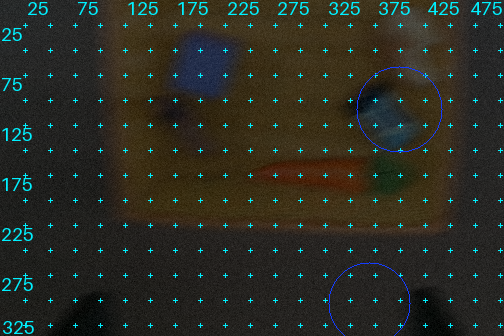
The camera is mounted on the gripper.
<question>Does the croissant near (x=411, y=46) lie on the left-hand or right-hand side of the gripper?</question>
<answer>right</answer>
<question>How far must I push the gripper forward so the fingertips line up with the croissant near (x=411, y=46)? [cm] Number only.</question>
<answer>40.3</answer>
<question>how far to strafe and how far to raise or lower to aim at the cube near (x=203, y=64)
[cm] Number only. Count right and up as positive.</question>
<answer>(-8.7, 6.8)</answer>
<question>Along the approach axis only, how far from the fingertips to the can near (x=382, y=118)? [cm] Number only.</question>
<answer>43.1</answer>
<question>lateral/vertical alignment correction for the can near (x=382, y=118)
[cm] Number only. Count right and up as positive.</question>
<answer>(11.7, 0.5)</answer>
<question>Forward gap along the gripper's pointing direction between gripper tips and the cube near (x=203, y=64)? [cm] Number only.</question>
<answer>41.2</answer>
